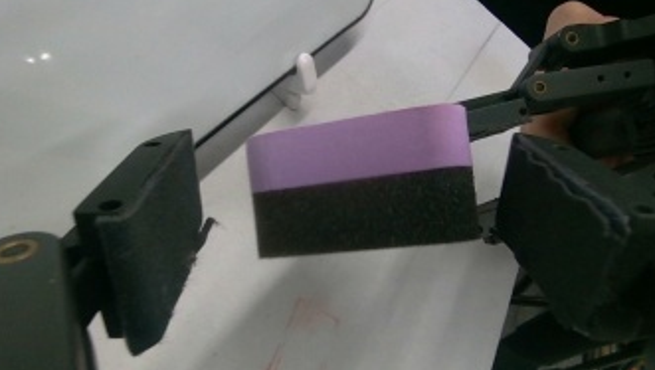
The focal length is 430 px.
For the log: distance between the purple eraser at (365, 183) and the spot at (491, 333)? about 7.9 inches
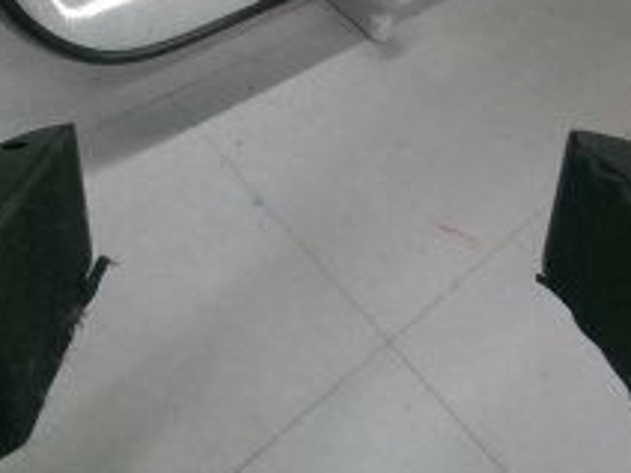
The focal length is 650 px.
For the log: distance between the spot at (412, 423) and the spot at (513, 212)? about 3.0 inches
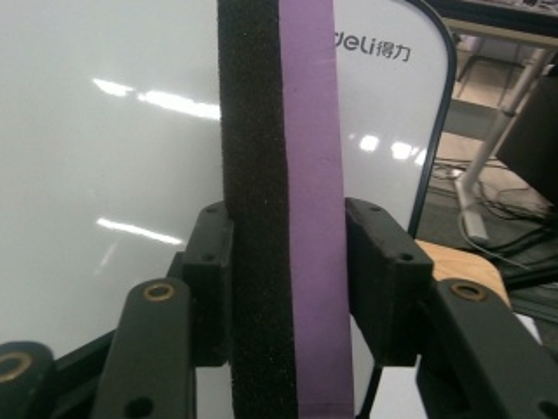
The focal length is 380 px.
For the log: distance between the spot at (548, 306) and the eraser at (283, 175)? about 64.2 inches
